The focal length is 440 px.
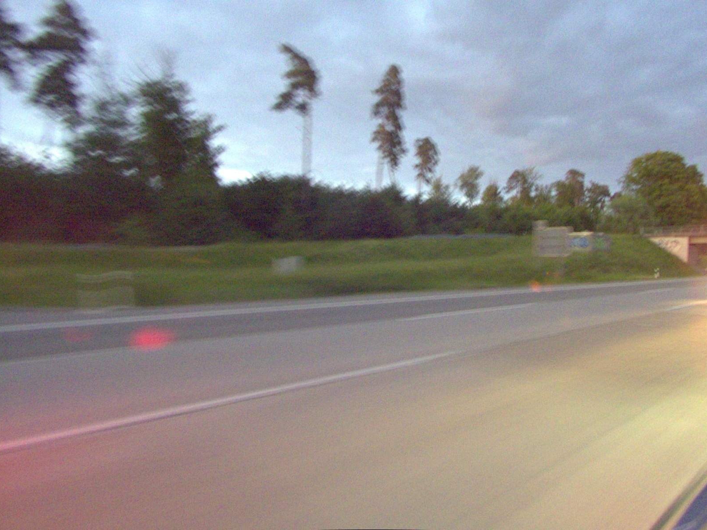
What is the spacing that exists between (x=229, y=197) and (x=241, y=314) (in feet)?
163

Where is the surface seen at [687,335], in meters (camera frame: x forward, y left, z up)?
(8.78, -6.92, -1.41)

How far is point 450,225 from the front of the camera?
77.7 m

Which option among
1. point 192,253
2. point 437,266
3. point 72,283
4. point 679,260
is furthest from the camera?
point 679,260

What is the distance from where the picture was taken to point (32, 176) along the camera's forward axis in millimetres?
46592

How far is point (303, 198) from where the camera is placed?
5834cm

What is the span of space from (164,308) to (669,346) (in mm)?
13186

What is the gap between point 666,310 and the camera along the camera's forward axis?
13518mm

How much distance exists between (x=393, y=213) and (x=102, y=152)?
35251 millimetres

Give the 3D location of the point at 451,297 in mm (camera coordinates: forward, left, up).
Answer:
(18501, -4181, -1324)

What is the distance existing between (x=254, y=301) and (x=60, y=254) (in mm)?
19808

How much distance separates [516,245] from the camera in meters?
60.5

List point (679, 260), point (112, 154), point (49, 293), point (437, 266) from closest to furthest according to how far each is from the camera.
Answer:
1. point (49, 293)
2. point (437, 266)
3. point (112, 154)
4. point (679, 260)

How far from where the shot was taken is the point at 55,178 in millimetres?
43430

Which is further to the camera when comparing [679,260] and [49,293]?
[679,260]

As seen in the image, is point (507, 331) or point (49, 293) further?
point (49, 293)

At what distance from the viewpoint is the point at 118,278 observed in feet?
60.4

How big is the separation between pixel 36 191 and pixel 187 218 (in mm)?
17039

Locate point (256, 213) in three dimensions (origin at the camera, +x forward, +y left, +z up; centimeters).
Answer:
(5658, 1234, 638)

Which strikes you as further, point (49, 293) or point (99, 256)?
point (99, 256)

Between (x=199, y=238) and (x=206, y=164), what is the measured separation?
38.2 m

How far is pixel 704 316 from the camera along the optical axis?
12133 mm

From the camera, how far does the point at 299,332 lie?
9503 millimetres
